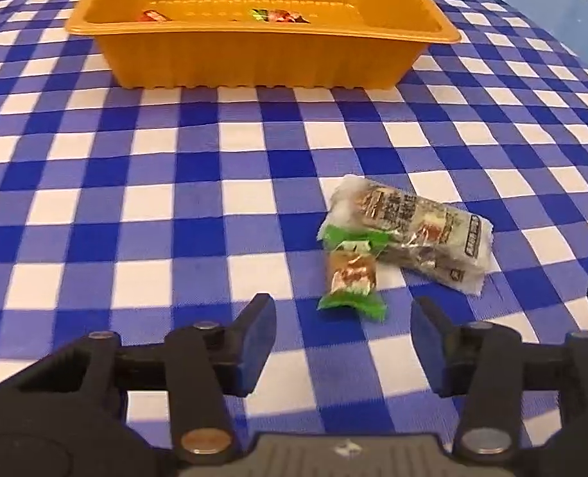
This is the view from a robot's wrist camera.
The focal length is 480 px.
Does the gap between the lens and the orange tray near (255, 58) exceed 40 centimeters?
Answer:
no
Find the depth of the spot at pixel (551, 305). Give it in cm.
Answer:
22.3 centimeters
Nearer to camera: the spot at pixel (135, 423), or the small green-ended candy near (354, 278)?
Answer:
the spot at pixel (135, 423)
Check whether the distance from the camera to the spot at pixel (463, 71) is below 20 centimeters.
Answer:
no
Could you estimate how far the spot at pixel (353, 215) is from the camera, in cm?
Answer:
23.2 centimeters
If you measured straight from the small green-ended candy near (354, 278) to the orange tray near (255, 58) with a ruler, what would you get, in cm?
Answer:
17.9 centimeters
Less than 10 centimeters from the camera: is that where the spot at pixel (305, 197) is?
Answer:
no
